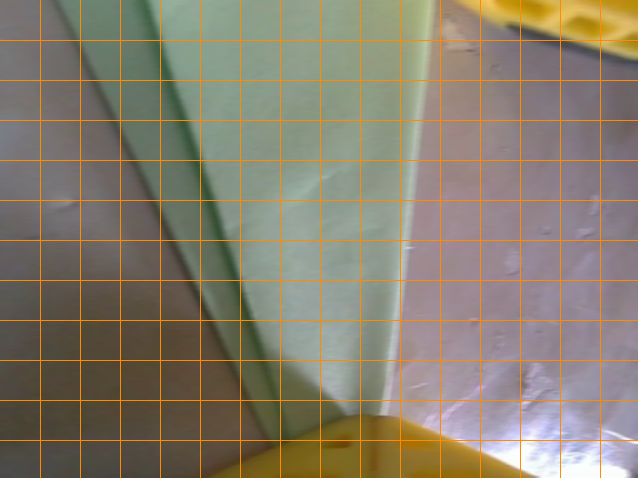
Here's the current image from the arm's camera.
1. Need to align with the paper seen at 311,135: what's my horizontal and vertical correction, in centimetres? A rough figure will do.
left by 1, up by 5
